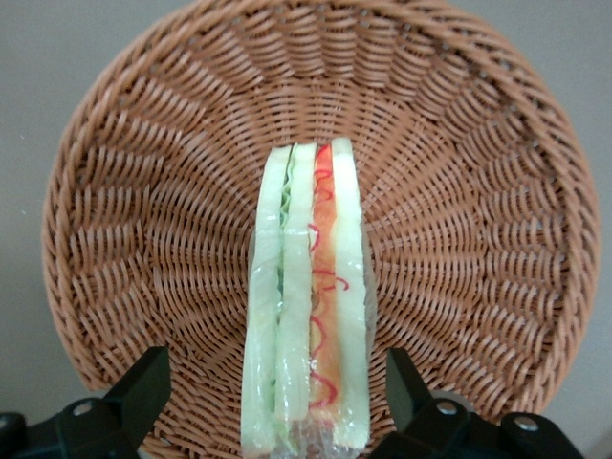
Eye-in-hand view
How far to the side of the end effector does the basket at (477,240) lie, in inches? The left/right gap between the gripper fingers and the basket at (477,240) measures 4.7 inches to the right.
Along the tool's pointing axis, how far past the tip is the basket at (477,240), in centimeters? Along the gripper's pointing direction, the basket at (477,240) lies ahead of the fingertips by 7.5 centimeters.
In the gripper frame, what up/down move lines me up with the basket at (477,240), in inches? The up/down offset of the basket at (477,240) from the tool axis, in the gripper's frame, is 1.4 inches up.
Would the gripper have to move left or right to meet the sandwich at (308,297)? The lateral correction needed for the sandwich at (308,297) is to the right.
